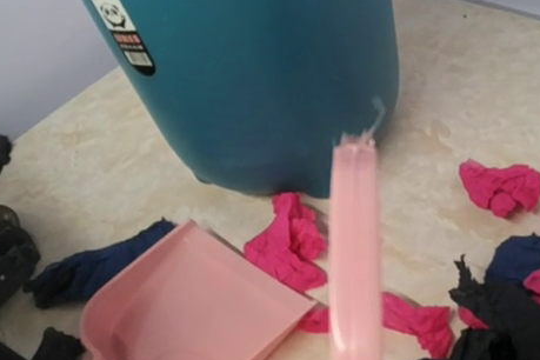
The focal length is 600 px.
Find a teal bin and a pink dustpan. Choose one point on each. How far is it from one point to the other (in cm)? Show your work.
Teal bin: pixel (252, 73), depth ≈ 36.9 cm
Pink dustpan: pixel (186, 321), depth ≈ 42.4 cm
Gap in the image plane ≈ 17.2 cm
Depth gap = 42.4 − 36.9 = 5.5 cm
Total distance = √(gap in the image plane² + depth gap²) = √(17.2² + 5.5²) = 18.1 cm
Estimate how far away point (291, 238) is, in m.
0.43
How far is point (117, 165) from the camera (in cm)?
57.4
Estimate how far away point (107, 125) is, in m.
0.63
